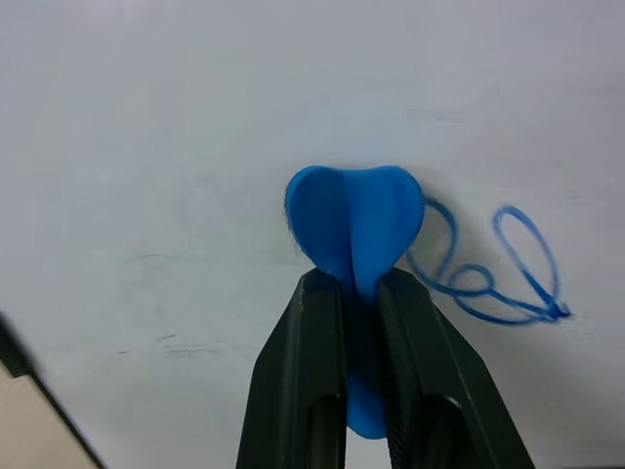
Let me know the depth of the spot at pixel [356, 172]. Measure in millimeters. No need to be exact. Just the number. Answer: 89
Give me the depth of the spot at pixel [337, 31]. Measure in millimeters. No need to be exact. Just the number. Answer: 91
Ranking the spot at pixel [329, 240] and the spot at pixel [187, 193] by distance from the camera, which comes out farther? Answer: spot at pixel [187, 193]
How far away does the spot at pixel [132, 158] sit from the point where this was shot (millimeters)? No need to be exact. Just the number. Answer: 109
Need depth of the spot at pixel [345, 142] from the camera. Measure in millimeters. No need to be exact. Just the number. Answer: 101
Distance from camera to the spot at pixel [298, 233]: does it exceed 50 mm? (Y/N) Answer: Y
